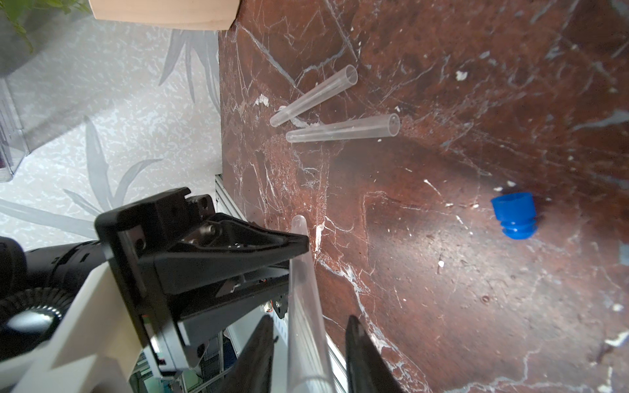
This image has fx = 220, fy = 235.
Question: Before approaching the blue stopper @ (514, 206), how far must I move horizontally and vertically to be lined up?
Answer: Right 4 in / up 1 in.

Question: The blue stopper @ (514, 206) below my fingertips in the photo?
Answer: No.

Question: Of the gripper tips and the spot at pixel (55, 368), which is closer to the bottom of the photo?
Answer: The spot at pixel (55, 368).

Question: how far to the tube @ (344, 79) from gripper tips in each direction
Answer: Right 1 in / up 3 in / forward 6 in.

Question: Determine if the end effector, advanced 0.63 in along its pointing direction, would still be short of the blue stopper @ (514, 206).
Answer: Yes.

